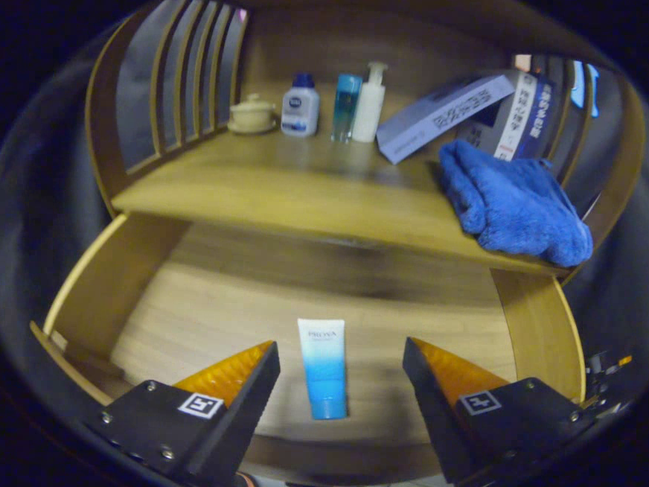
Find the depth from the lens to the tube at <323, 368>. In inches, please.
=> 7.7 inches.
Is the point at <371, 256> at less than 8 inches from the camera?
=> No.
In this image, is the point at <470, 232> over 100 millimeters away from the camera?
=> Yes.
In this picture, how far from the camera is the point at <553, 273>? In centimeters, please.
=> 18.7 centimeters.
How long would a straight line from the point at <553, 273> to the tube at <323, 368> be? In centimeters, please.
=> 28.4 centimeters.
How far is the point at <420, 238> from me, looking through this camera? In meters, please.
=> 0.200 meters.
